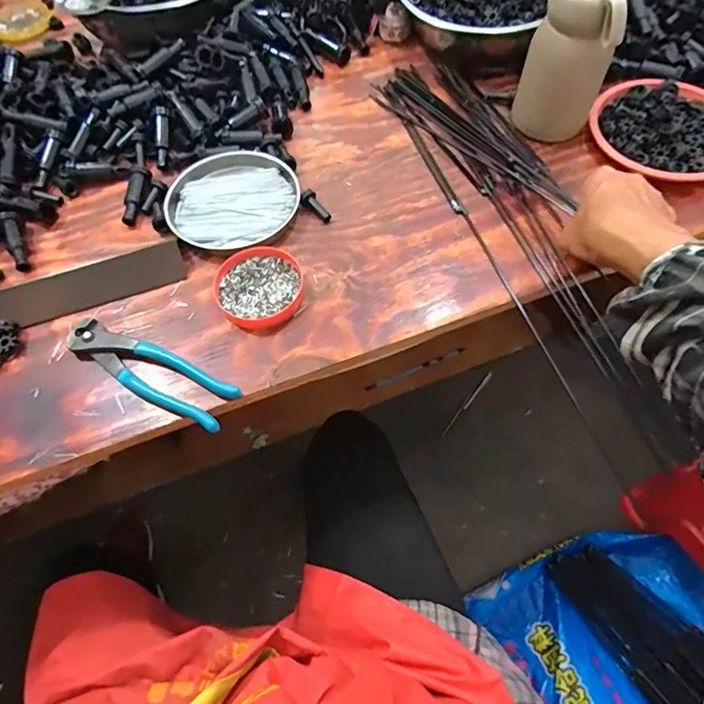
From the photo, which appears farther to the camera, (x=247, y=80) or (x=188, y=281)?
(x=247, y=80)

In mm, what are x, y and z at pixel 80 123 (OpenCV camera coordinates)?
(-306, -258, 541)

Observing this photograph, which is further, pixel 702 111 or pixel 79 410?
pixel 702 111

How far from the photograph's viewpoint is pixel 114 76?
22.55 inches

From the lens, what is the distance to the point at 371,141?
1.803 feet

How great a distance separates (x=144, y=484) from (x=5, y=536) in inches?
11.93

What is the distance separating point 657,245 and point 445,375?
0.958 m

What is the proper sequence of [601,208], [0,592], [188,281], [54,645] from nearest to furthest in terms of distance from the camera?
[601,208]
[188,281]
[54,645]
[0,592]

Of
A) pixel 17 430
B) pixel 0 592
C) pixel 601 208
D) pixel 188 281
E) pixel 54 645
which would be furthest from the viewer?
pixel 0 592

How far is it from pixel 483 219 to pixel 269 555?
0.867 m

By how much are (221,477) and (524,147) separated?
0.994 meters

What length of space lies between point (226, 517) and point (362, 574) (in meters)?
0.713

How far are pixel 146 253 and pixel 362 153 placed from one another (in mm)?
260

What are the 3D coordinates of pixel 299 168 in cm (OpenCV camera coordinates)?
(-5.8, -20.4, 53.2)

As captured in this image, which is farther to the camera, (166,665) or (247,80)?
(247,80)

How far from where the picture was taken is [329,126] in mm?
567

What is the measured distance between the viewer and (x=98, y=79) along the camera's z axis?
0.562m

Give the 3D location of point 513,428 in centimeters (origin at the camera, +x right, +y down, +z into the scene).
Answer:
(40.9, 19.3, 121.6)

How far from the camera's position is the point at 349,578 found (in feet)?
1.635

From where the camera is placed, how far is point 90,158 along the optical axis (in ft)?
1.770

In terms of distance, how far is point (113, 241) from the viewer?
19.46 inches

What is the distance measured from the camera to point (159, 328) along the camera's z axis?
1.437ft

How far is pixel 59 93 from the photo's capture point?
1.816ft
